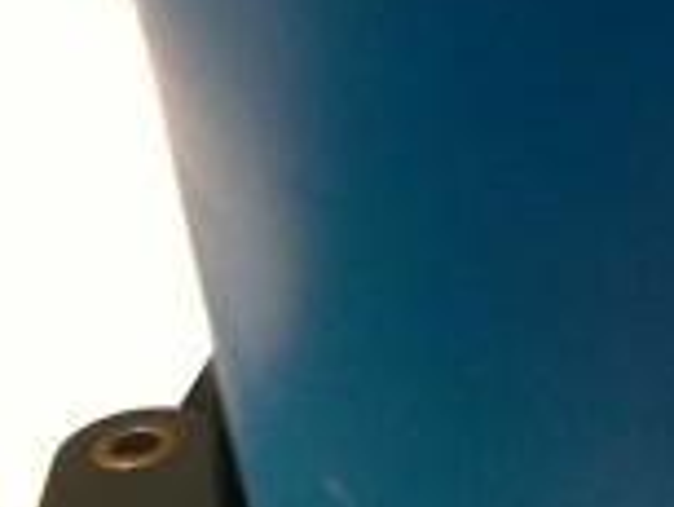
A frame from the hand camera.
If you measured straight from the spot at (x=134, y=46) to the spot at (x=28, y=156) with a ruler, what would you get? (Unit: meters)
0.049 meters.
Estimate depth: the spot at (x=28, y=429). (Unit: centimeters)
19.1 centimeters.
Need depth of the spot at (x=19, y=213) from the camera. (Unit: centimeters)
23.1 centimeters.
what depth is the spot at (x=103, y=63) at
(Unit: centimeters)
26.9 centimeters.
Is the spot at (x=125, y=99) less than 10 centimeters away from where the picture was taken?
No.
